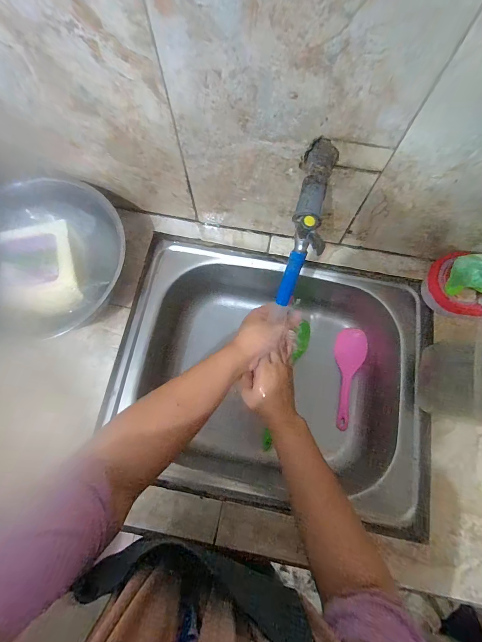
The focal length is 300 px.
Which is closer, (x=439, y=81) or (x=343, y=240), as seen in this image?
(x=439, y=81)

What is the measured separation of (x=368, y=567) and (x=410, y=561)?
16.1cm

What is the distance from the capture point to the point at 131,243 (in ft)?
1.75

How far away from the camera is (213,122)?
0.35 metres

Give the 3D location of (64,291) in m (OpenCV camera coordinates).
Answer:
(-0.247, -0.041, 0.426)

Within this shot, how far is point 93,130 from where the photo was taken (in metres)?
0.39

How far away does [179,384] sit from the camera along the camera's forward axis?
13.96 inches

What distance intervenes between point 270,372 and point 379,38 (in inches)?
13.99

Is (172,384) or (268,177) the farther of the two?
(268,177)

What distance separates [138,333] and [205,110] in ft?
1.12

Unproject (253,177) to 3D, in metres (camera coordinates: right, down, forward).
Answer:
(0.016, -0.196, 0.414)

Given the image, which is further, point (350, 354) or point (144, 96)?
point (350, 354)

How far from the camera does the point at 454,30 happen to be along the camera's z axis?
228 mm

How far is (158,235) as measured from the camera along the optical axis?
1.806ft

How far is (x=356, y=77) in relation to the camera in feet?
0.90

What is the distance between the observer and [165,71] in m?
0.29

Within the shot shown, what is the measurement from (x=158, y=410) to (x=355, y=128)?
0.36 m

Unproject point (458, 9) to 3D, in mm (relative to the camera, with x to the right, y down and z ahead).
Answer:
(156, -223, 218)

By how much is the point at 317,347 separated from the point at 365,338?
0.325ft

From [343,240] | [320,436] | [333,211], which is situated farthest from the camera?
[320,436]

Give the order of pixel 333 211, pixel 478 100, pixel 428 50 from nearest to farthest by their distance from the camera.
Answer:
pixel 428 50, pixel 478 100, pixel 333 211

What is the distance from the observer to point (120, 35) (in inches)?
10.71

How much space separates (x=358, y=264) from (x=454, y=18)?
34.5 cm
